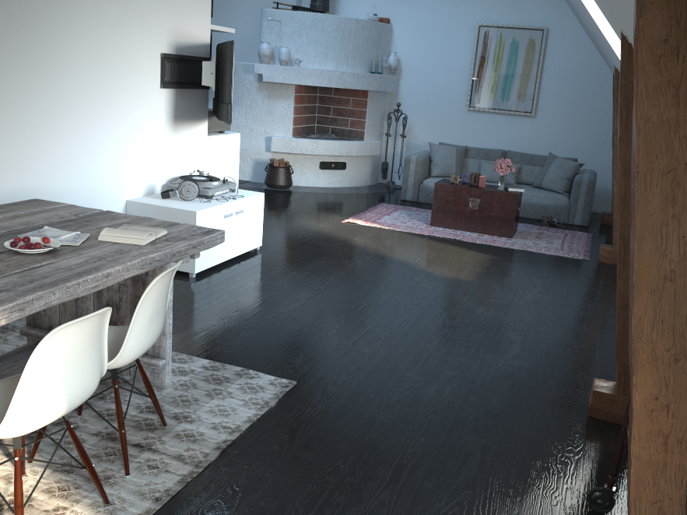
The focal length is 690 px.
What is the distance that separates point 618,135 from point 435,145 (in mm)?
6246

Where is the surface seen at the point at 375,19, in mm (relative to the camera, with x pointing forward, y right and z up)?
(9768, 453, 3374)

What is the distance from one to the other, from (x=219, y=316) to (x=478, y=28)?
22.4 ft

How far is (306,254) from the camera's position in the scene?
6.07 metres

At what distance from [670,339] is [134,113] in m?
4.61

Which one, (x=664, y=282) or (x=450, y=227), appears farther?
(x=450, y=227)

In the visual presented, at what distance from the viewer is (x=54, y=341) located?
6.62 ft

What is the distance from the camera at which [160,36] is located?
5.28 meters

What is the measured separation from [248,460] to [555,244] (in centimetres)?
527

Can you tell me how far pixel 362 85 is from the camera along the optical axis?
9.52 m

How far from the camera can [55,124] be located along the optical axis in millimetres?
4433

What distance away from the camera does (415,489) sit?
2.71m

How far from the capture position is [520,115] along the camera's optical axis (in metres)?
9.66

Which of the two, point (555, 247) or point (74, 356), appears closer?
point (74, 356)

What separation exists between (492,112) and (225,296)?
6253mm

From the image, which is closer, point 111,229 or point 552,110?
point 111,229

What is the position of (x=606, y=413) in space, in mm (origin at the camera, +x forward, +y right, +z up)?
(3395, 1310, -777)

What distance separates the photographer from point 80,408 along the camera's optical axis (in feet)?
9.98

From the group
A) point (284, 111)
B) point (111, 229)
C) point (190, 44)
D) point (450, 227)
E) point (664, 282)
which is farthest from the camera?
point (284, 111)

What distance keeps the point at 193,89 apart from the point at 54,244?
3304 mm

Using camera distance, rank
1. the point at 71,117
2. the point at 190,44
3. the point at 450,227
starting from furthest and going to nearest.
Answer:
the point at 450,227
the point at 190,44
the point at 71,117

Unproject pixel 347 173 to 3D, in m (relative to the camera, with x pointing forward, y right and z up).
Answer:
(9.92, 0.06, 1.20)

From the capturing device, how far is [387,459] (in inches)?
115
